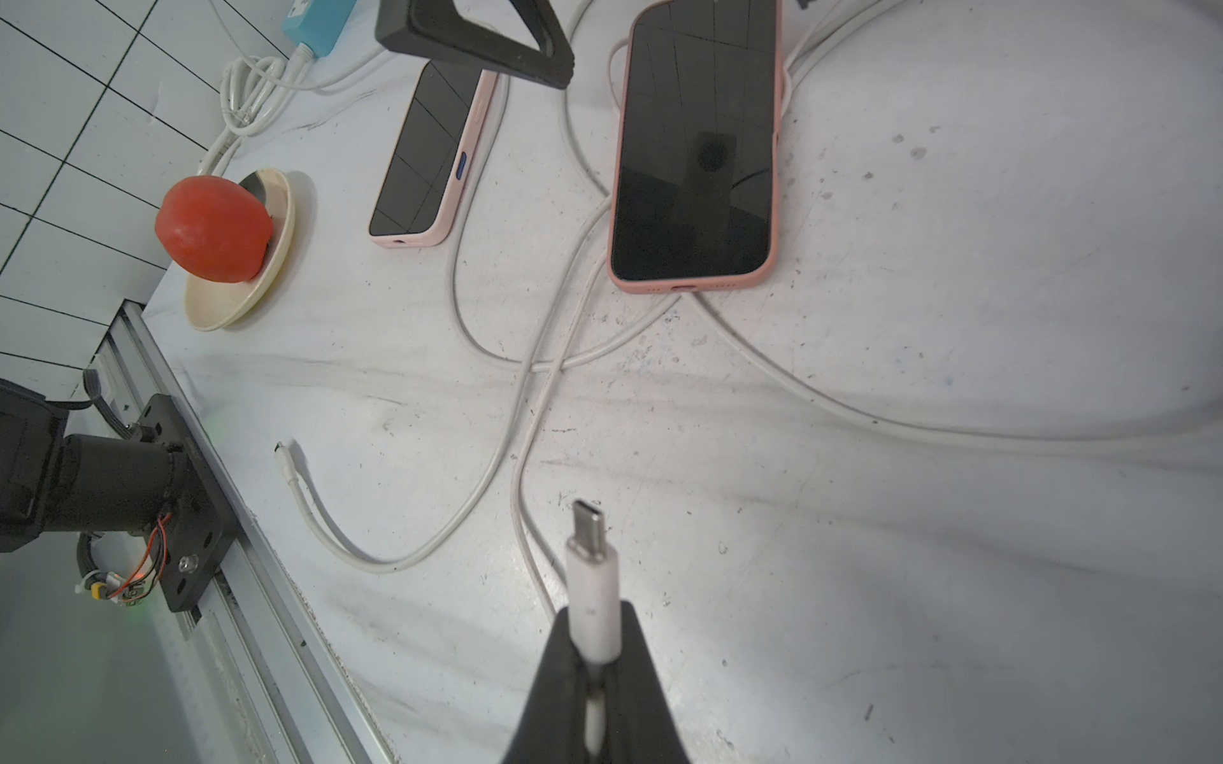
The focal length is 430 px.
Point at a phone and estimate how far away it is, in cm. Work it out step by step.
Pixel: (694, 192)
Edges: (619, 143), (776, 148)
Size in pixels = sqrt((776 - 619)^2 + (148 - 143)^2) = 157 px
Physical size ≈ 7.7 cm
Depth = focal length * physical size / size in pixels = 430 * 7.7 / 157 = 21.1 cm
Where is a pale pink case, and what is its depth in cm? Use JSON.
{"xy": [430, 237], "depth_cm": 28.4}
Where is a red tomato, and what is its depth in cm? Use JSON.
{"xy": [214, 224], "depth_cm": 33.9}
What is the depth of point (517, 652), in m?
0.193
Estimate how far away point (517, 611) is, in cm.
19.8
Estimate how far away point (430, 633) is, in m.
0.215
